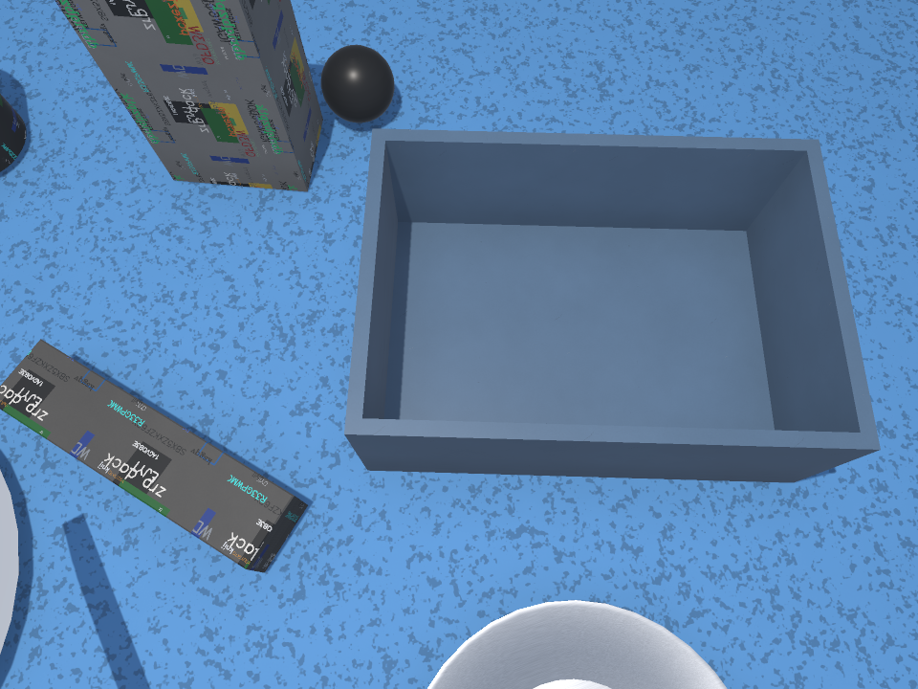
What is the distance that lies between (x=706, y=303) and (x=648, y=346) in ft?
0.164

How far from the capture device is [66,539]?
0.389 meters

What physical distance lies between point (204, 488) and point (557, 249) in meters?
0.263

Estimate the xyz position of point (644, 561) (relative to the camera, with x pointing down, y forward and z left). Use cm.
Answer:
(12.3, 38.5, -10.5)

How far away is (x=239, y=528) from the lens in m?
0.355

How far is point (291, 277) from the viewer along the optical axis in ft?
1.477

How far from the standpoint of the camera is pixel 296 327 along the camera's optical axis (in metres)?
0.437

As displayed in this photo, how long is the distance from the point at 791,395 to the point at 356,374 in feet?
0.815

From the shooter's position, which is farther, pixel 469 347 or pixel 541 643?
pixel 469 347

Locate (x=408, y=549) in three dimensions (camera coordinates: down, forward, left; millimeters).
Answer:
(117, 388, 29)

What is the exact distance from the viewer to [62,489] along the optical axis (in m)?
0.400

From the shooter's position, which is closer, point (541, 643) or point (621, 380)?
point (541, 643)

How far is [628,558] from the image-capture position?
386mm

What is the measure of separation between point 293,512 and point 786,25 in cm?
51.1

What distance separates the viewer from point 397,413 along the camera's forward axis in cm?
41.3

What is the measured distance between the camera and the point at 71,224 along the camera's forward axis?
1.526 ft
